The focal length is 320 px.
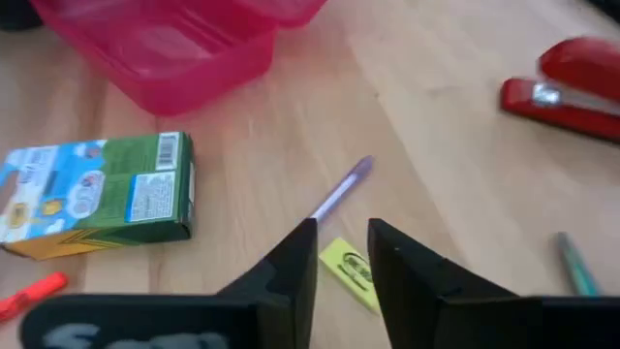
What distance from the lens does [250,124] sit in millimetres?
264

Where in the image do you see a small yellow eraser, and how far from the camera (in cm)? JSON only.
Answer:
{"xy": [346, 269], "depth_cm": 19.1}

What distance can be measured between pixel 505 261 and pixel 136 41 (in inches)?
14.94

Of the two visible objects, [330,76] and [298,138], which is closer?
[298,138]

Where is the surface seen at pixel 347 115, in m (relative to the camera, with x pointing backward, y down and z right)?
(-0.269, -0.051, 0.031)

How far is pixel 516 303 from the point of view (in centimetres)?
4.0

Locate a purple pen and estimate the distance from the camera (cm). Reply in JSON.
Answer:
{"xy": [338, 197], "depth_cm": 22.3}

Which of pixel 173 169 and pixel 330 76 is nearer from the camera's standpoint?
pixel 173 169

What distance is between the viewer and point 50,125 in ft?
0.856

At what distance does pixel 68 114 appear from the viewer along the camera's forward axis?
0.268 meters

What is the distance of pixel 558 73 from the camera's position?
0.235m

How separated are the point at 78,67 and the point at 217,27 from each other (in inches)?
5.49

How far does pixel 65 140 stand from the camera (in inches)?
9.95

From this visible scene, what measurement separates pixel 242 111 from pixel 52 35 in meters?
0.243

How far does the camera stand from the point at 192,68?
0.744 ft

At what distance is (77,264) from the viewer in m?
0.198

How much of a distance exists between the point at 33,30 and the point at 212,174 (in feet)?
0.952

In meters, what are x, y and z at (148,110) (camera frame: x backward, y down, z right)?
(-0.248, -0.052, -0.129)

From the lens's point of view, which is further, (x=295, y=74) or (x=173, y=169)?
(x=295, y=74)
